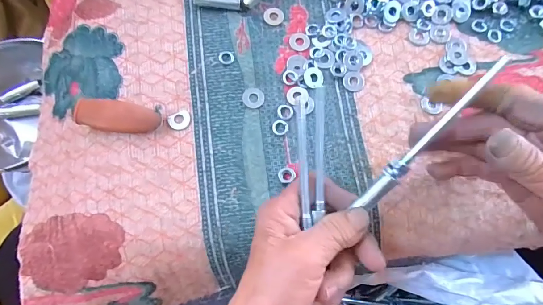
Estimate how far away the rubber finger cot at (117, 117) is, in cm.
28.4
